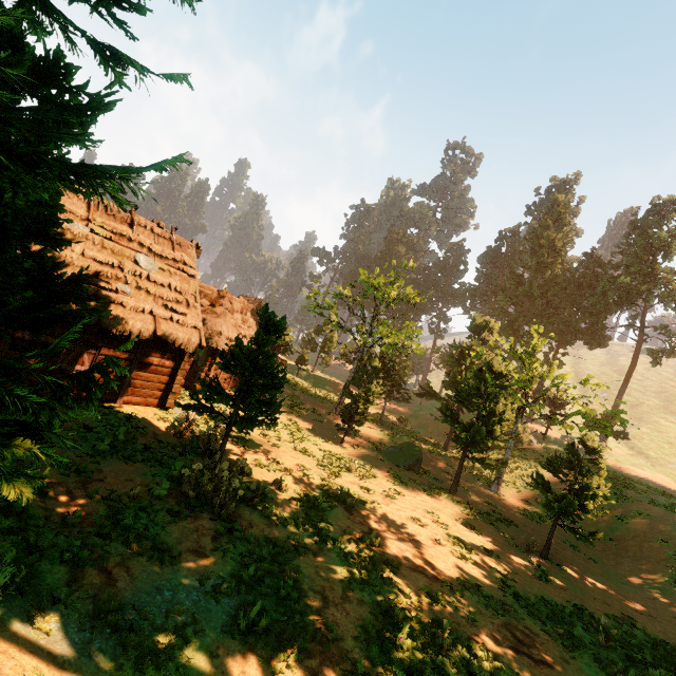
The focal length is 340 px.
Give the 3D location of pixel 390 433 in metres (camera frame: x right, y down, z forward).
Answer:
(4.36, 7.96, 28.16)

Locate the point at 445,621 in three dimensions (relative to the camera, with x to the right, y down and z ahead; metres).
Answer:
(2.56, 6.77, 8.07)

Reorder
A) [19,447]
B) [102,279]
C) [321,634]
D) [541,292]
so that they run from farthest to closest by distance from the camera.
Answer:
1. [541,292]
2. [102,279]
3. [321,634]
4. [19,447]

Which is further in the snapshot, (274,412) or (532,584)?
(532,584)

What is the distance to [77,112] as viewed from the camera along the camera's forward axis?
3137 millimetres

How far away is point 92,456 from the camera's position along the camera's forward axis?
10.1 metres

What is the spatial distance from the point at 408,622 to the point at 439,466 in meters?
18.7

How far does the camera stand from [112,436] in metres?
11.5

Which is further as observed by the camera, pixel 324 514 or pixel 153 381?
pixel 153 381

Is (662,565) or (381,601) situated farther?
(662,565)

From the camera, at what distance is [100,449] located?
10.5 m

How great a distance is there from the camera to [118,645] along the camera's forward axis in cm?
523

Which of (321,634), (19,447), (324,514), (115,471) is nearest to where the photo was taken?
(19,447)

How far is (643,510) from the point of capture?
21703mm

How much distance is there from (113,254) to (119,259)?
0.96 ft

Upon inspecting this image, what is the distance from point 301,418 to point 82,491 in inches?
693

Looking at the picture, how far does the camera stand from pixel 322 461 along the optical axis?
57.7 ft

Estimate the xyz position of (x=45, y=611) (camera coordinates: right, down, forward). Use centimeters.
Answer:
(-452, 423, 523)

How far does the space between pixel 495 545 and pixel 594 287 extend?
135ft

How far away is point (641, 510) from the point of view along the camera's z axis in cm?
2170

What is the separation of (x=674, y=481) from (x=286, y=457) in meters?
41.3

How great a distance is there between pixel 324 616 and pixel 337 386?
36982 millimetres

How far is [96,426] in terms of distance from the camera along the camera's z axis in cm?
1164
